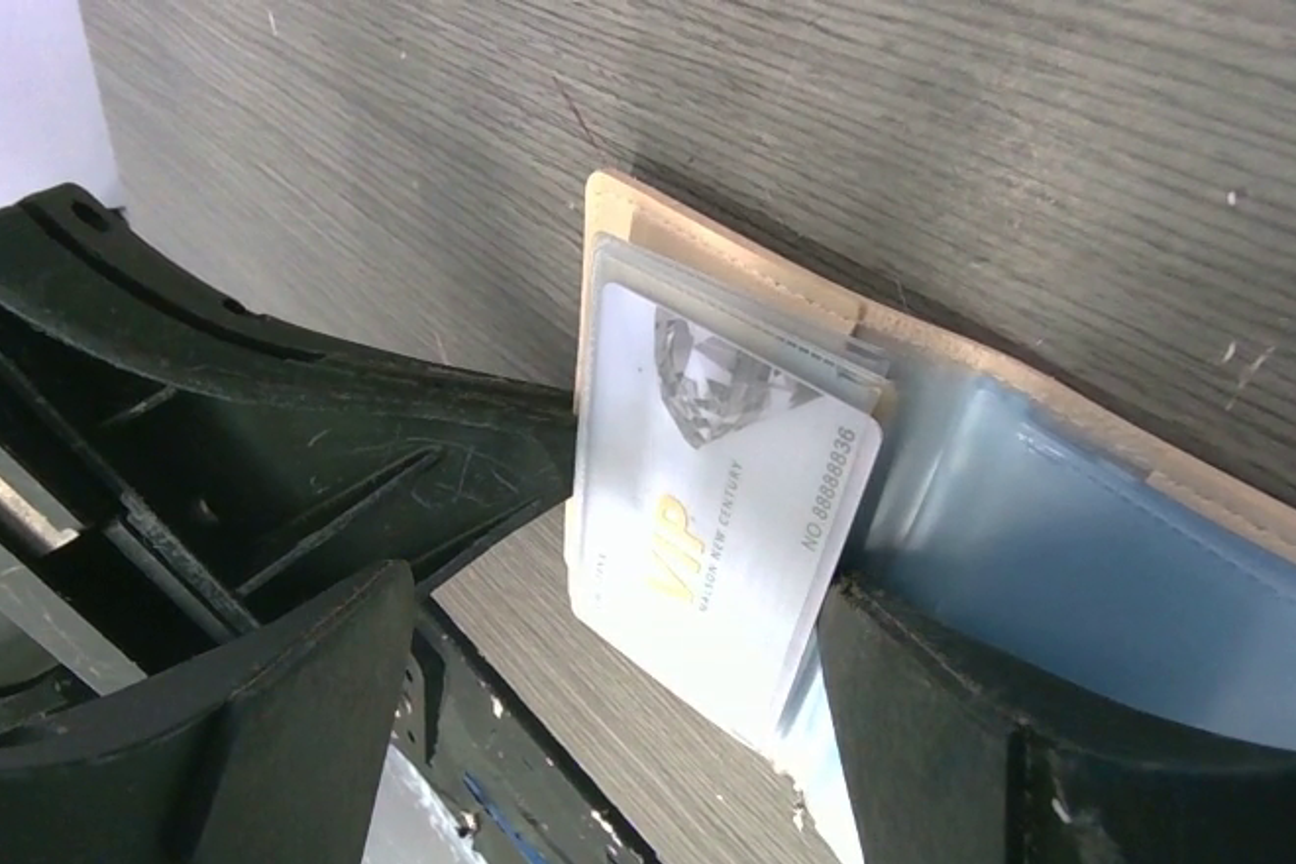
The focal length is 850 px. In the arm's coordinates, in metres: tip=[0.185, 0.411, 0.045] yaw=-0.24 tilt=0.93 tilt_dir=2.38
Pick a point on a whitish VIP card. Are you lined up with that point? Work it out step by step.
Whitish VIP card: pixel (723, 515)
Going straight down, the gripper lands at: (681, 550)
Gap right in the image ≈ 0.010 m
Gap up in the image ≈ 0.012 m
Image right, in the arm's axes = (cos(yaw), sin(yaw)) = (cos(-0.24), sin(-0.24)) = (0.971, -0.238)
Image up, in the arm's axes = (-sin(yaw), cos(yaw)) = (0.238, 0.971)
Move = gap right × image right + gap up × image up = 0.010 × (0.971, -0.238) + 0.012 × (0.238, 0.971) = (0.013, 0.009) m
New position = tip + move = (0.185, 0.411) + (0.013, 0.009) = (0.198, 0.420) m
Length of the move = √(0.013² + 0.009²) = 0.016 m
Lined up (within 0.02 m)? 0.016 < 0.02, so yes
